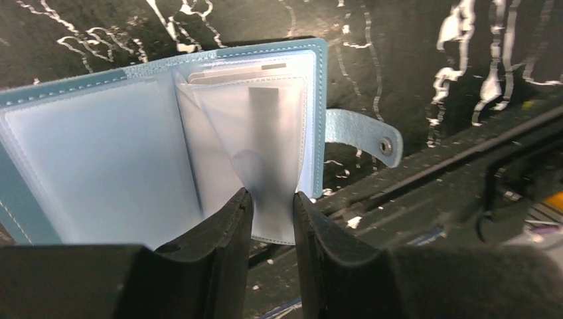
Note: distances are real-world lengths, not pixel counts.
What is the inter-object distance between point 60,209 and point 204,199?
68mm

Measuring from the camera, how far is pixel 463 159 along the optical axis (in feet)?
0.759

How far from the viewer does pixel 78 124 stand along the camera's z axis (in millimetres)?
120

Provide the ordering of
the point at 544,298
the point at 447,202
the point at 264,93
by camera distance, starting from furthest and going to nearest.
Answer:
1. the point at 447,202
2. the point at 264,93
3. the point at 544,298

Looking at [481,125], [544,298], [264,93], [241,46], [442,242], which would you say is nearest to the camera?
[544,298]

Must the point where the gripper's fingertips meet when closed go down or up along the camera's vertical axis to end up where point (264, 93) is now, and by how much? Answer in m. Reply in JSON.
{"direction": "up", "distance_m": 0.047}

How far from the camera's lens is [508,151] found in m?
0.239

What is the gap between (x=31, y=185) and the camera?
0.414 ft

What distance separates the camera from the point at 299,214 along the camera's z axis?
11.2 cm

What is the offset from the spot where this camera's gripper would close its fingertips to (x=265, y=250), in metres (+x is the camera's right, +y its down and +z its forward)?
(-0.006, 0.052, 0.076)

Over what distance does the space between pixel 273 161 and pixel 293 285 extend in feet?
0.522

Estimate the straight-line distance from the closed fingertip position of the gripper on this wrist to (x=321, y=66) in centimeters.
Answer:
7.4

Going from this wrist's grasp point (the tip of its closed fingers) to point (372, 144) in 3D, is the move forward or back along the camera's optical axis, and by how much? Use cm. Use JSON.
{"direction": "forward", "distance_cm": 3.5}

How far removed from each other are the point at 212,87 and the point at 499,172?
25.0 centimetres

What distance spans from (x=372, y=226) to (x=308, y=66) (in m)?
0.152

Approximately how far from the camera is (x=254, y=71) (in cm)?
14.0

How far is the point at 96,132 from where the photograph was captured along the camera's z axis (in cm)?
12.5

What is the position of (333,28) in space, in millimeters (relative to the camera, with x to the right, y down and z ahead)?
(31, -72, 153)

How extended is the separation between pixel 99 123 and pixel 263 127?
0.071m

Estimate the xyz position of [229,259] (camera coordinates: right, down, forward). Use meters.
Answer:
(-0.012, 0.026, 0.076)

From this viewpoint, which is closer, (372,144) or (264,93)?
(264,93)

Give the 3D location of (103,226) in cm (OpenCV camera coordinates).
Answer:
(-8.9, 3.3, 14.7)

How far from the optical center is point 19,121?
0.373 ft

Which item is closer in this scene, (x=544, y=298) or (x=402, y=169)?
(x=544, y=298)

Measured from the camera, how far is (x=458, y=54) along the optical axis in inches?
7.11

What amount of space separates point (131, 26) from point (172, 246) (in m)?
0.107

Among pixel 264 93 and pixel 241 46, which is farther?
pixel 241 46
